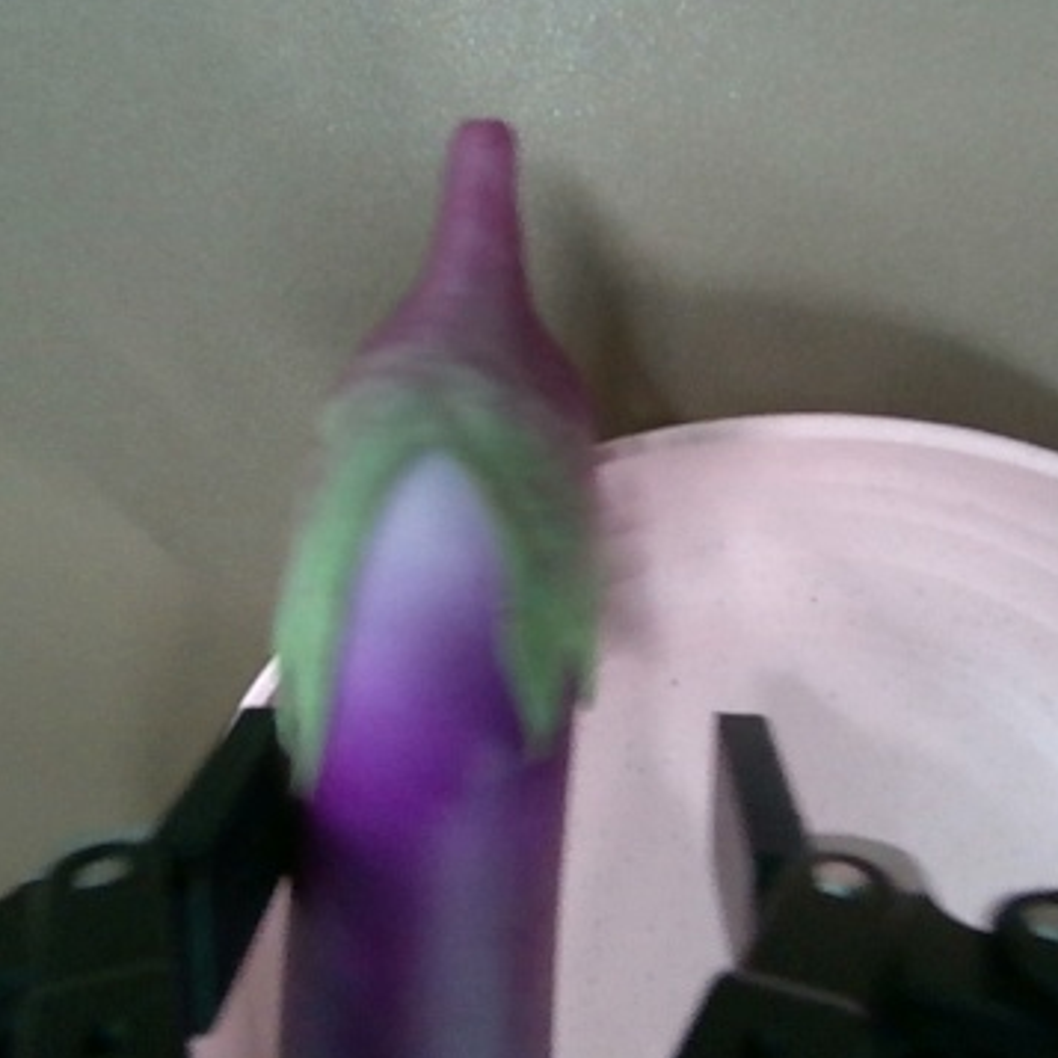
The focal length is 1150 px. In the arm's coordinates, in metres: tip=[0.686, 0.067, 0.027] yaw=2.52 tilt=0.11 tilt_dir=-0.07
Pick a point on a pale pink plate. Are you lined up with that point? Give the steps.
Pale pink plate: at (1026, 677)
Going straight down, the gripper lands at: (500, 811)
Gap right in the picture ≈ 0.080 m
Gap up in the picture ≈ 0.012 m
Picture right, in the arm's axes = (cos(yaw), sin(yaw)) = (cos(2.52), sin(2.52)) = (-0.813, 0.582)
Picture up, in the arm's axes = (-sin(yaw), cos(yaw)) = (-0.582, -0.813)
Move = gap right * picture right + gap up * picture up = 0.080 * (-0.813, 0.582) + 0.012 * (-0.582, -0.813) = (-0.072, 0.037) m
Goal = tip + move = (0.686, 0.067) + (-0.072, 0.037) = (0.614, 0.104) m
Length of the move = sqrt((-0.072)^2 + 0.037^2) = 0.081 m
Lined up (within 0.02 m)? 0.081 >= 0.02, so no
